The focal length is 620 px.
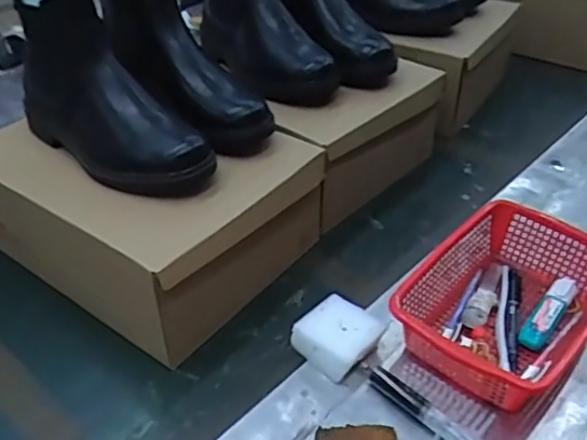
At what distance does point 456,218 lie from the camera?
2.622 ft

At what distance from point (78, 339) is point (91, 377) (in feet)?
0.181

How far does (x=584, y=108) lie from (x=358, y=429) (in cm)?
81.7

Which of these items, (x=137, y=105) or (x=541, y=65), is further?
(x=541, y=65)

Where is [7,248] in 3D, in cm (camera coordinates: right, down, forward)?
(-34.2, 3.4, 73.3)

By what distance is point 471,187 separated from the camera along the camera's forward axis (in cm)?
85.2

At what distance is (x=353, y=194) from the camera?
811mm

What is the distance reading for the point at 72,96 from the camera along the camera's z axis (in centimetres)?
64.9

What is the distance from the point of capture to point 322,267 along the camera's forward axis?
2.368 feet

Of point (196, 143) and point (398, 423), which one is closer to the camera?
point (398, 423)

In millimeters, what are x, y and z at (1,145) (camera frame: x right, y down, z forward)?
(-328, -84, 690)

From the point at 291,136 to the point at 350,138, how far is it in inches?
2.85

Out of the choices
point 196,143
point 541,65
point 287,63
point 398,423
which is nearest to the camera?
point 398,423

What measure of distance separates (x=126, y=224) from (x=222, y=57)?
367 mm

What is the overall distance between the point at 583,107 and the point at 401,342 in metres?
0.708

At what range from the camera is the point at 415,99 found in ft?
2.724

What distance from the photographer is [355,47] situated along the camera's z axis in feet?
2.583

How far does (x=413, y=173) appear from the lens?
0.901 metres

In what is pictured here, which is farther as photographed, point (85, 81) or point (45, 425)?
point (85, 81)

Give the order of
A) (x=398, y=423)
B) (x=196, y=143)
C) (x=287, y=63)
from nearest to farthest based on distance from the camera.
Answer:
(x=398, y=423) < (x=196, y=143) < (x=287, y=63)

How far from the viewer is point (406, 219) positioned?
80.7 centimetres

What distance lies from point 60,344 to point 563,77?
0.923 m

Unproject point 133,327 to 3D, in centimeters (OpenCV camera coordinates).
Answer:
(-16.5, 11.0, 63.5)
